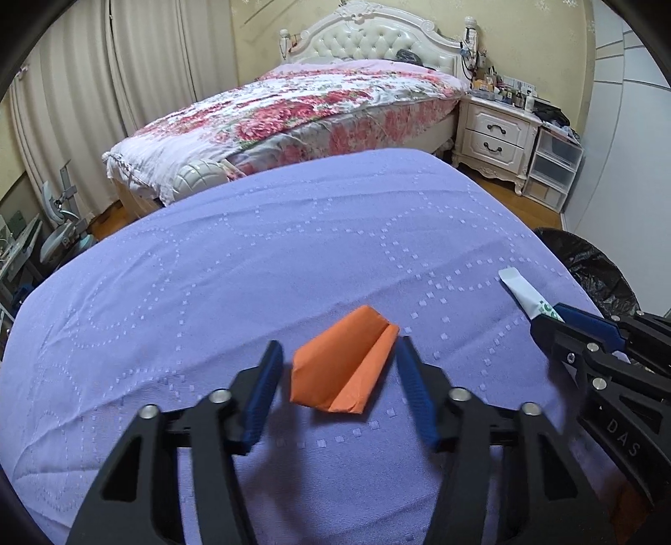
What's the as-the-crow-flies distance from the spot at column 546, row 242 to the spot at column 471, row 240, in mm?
It comes to 253 millimetres.
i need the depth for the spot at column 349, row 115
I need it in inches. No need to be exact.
That's 22 inches.
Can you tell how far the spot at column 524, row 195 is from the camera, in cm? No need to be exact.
Approximately 133 centimetres.
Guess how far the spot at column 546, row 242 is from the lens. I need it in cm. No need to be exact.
I'd say 29 centimetres.
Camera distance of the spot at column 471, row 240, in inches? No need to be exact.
Depth: 7 inches.
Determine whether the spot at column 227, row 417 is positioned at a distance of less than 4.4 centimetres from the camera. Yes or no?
no
